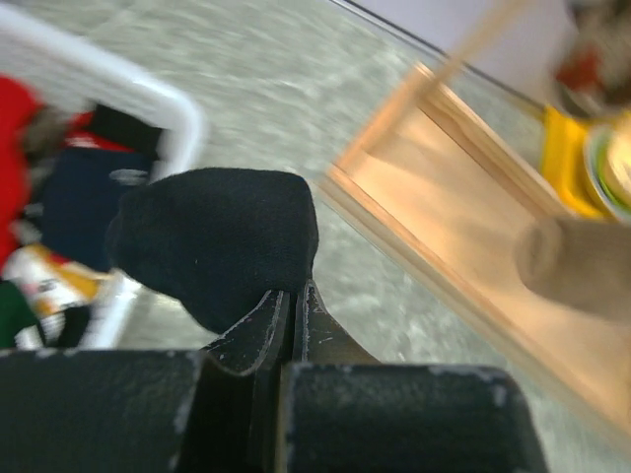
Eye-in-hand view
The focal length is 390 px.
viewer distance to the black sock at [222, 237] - 5 inches.
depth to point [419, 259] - 18 inches.
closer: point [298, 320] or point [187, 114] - Point [298, 320].
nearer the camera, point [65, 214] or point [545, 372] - Point [65, 214].
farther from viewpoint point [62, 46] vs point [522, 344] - Point [522, 344].
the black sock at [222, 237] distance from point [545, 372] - 19 inches.
